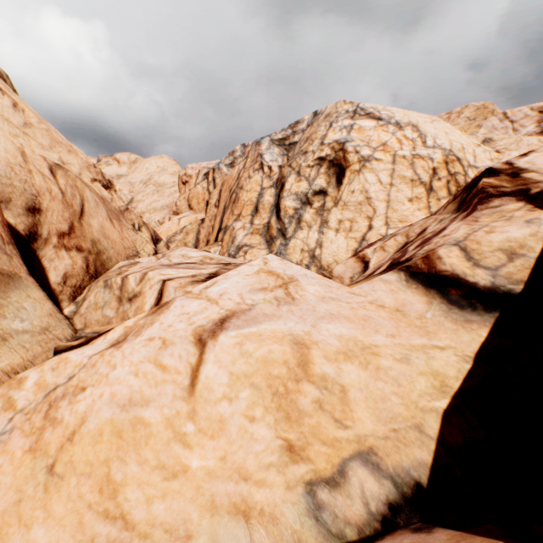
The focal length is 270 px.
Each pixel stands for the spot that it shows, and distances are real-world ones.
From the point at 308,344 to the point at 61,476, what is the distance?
329cm

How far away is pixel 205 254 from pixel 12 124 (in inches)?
299

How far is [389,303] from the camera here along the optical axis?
456cm

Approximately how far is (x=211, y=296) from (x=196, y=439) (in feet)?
7.36

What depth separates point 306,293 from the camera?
488 cm

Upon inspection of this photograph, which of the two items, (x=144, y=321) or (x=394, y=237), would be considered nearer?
(x=144, y=321)

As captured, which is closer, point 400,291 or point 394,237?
point 400,291

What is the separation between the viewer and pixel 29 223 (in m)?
7.24

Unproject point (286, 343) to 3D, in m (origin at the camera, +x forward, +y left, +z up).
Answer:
(3.82, -0.21, -1.01)

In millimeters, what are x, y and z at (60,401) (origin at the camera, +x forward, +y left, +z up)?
(3867, 3003, -1855)

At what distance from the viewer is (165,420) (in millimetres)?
3357

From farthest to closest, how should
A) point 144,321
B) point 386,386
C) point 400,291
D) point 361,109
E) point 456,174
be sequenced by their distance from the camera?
point 361,109 → point 456,174 → point 144,321 → point 400,291 → point 386,386

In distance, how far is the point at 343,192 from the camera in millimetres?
15086

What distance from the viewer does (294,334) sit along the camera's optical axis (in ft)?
13.0

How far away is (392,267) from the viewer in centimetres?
534

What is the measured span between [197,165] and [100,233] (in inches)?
1324

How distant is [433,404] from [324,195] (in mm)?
13772

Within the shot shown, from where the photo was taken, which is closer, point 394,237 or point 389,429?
point 389,429

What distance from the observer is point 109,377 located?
12.6 feet

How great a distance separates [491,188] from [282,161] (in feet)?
53.7

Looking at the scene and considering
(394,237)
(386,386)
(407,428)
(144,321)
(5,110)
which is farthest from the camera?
(5,110)

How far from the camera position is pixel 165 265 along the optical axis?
682cm

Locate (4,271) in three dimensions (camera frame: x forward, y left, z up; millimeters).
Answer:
(5680, 5582, 9)
